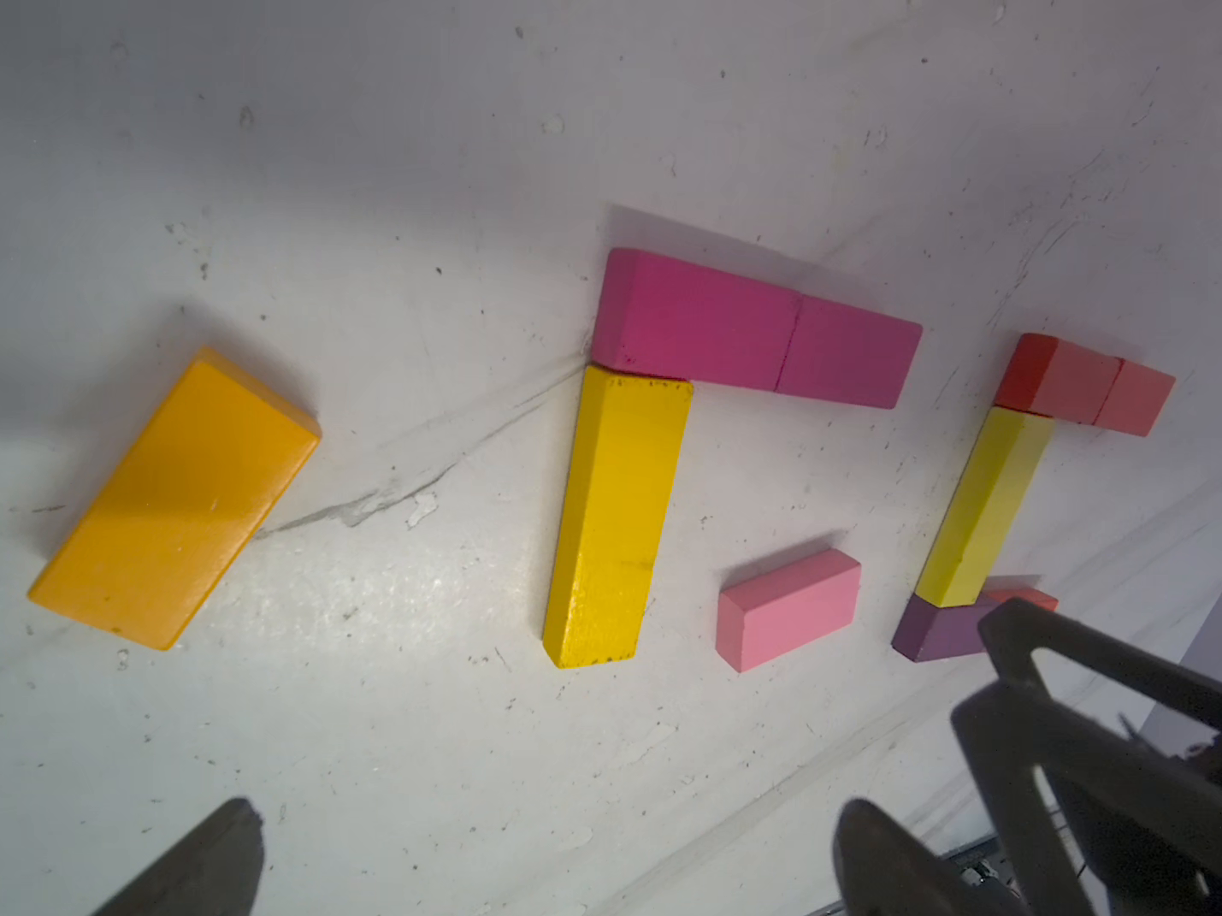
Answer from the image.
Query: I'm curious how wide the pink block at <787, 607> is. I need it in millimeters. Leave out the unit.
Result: 33
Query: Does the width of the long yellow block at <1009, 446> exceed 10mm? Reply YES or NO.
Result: YES
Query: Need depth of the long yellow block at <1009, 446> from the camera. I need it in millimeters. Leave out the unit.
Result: 248
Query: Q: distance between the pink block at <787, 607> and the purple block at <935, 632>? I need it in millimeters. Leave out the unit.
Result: 108
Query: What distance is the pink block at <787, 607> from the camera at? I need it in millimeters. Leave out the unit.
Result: 225
